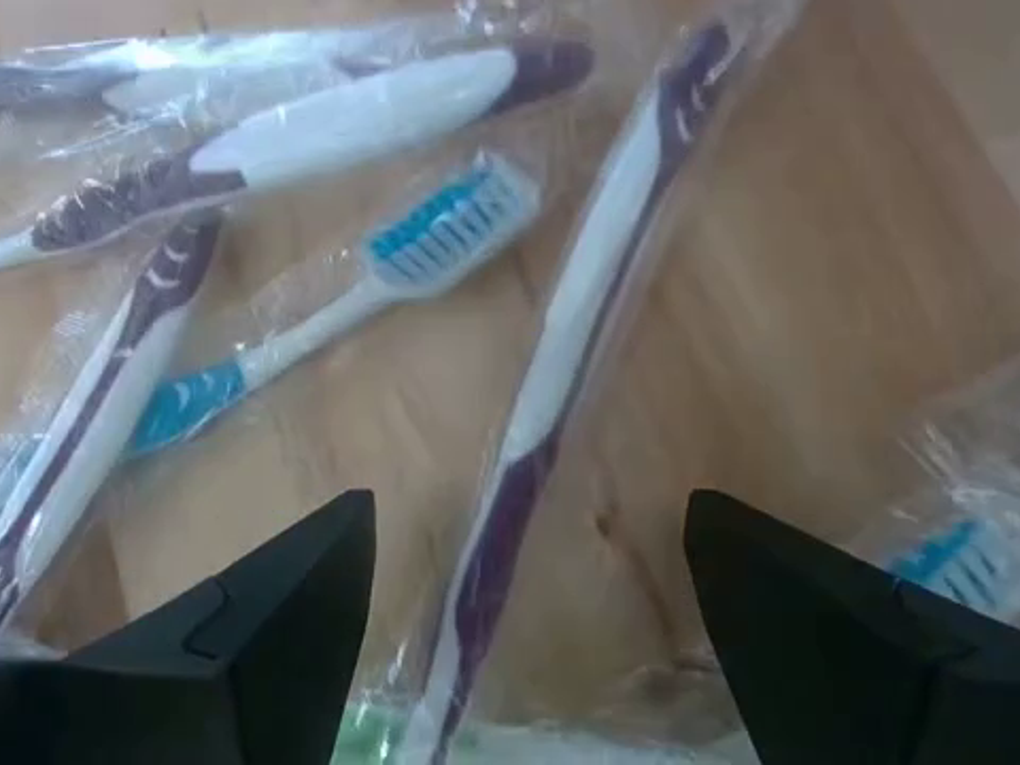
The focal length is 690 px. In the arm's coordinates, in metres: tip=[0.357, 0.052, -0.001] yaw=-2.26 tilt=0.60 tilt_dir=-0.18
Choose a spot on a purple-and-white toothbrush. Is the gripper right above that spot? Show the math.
Purple-and-white toothbrush: pixel (587, 338)
Going straight down, the gripper lands at: (544, 508)
Error right in the image ≈ 0.008 m
Error up in the image ≈ 0.027 m
Image right, in the arm's axes = (cos(yaw), sin(yaw)) = (cos(-2.26), sin(-2.26)) = (-0.636, -0.772)
Image up, in the arm's axes = (-sin(yaw), cos(yaw)) = (0.772, -0.636)
Move = error right * image right + error up * image up = 0.008 * (-0.636, -0.772) + 0.027 * (0.772, -0.636) = (0.016, -0.023) m
Goal = tip + move = (0.357, 0.052) + (0.016, -0.023) = (0.373, 0.029) m
Length of the move = sqrt(0.016^2 + (-0.023)^2) = 0.028 m
Lined up (within 0.02 m)? 0.028 >= 0.02, so no
